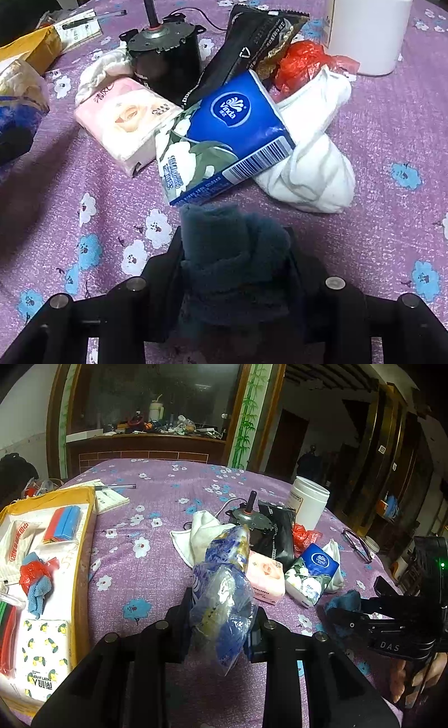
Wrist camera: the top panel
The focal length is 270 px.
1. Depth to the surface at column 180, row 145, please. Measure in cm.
Looks like 14.4 centimetres.
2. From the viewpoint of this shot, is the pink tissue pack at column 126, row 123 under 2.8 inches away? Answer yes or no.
no
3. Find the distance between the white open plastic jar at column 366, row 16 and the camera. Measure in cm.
Roughly 16.5 centimetres from the viewpoint.
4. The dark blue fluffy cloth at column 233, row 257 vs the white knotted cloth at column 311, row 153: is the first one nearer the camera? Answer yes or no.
yes
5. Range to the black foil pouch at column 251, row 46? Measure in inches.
7.0 inches or so.
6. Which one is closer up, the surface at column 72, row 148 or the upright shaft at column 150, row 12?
The upright shaft at column 150, row 12, I think.
